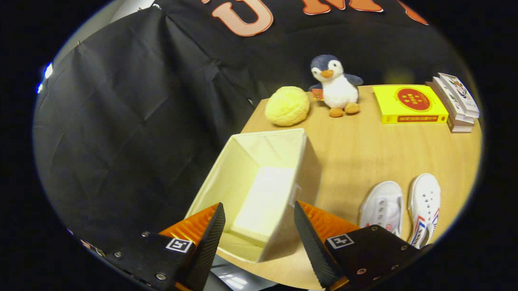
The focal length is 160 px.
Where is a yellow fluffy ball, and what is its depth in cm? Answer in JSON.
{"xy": [287, 105], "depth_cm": 48.3}
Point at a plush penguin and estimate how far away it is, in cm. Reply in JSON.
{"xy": [335, 85], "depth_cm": 40.3}
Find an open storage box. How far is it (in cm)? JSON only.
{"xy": [260, 187], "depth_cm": 41.4}
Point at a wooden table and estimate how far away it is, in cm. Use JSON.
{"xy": [355, 155], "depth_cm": 33.7}
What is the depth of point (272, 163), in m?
0.42
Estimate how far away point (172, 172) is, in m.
0.78
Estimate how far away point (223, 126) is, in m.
1.01
